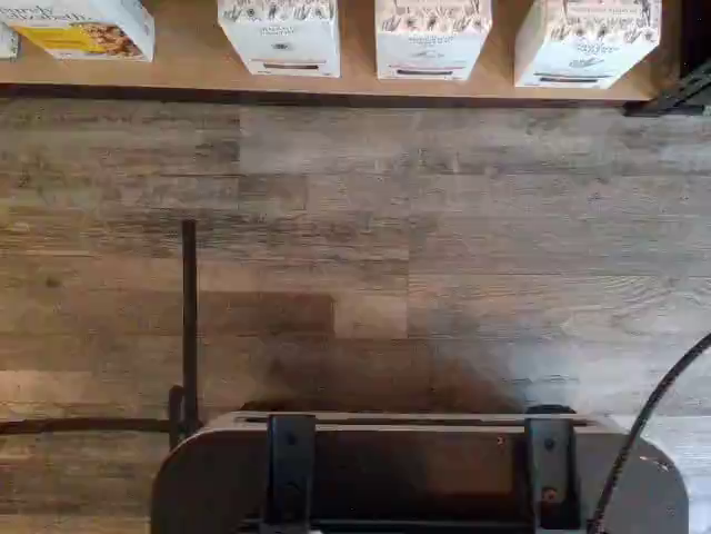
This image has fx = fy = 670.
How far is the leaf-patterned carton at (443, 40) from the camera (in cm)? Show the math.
Physical size ≈ 11.7 cm
Edge pixels: (377, 40), (484, 40)
Size in the image = 484 − 377 = 107 px
Distance = focal length × physical size / size in the image = 670 × 11.7 / 107 = 73.3 cm
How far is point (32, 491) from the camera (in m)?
0.979
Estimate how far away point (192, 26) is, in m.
0.896
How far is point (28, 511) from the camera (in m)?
0.979
